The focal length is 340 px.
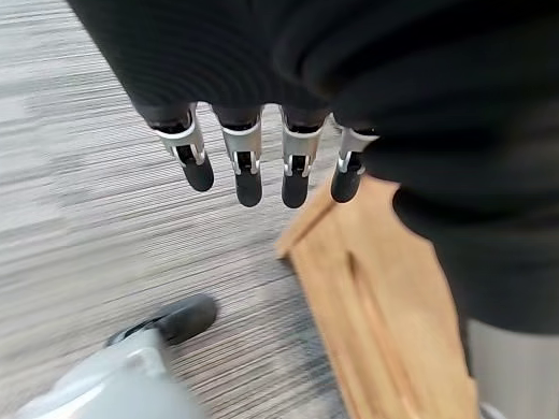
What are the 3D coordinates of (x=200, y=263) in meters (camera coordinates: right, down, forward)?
(-0.144, 0.100, 0.600)

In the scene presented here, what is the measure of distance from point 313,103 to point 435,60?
0.043 metres

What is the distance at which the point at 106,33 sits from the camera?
0.222 feet

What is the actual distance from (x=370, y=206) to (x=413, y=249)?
64 millimetres

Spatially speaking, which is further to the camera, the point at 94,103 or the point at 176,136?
the point at 94,103

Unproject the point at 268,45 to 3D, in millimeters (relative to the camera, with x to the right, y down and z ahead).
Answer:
(-2, -29, 64)

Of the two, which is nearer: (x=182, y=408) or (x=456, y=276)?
(x=456, y=276)

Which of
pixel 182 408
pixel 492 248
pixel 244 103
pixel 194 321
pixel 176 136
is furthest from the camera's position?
pixel 194 321

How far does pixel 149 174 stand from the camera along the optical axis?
64.3cm

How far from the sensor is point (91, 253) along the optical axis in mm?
566

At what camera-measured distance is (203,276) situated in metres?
0.592

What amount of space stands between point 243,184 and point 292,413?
1.674 feet

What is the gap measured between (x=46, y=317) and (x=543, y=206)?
0.642m

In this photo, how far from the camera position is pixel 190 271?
1.937ft

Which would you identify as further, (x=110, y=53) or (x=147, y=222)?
(x=147, y=222)

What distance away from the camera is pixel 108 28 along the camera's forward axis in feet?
0.219

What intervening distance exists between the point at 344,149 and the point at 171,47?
0.094 m

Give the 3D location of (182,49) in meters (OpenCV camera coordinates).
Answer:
(-0.019, -0.031, 0.069)

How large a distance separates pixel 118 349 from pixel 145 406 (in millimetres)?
152

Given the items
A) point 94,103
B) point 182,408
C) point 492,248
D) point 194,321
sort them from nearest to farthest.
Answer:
point 492,248 → point 182,408 → point 194,321 → point 94,103

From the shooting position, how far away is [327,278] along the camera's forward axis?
0.472 meters

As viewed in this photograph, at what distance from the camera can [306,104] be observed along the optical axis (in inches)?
3.44

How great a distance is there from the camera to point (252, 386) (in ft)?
1.780
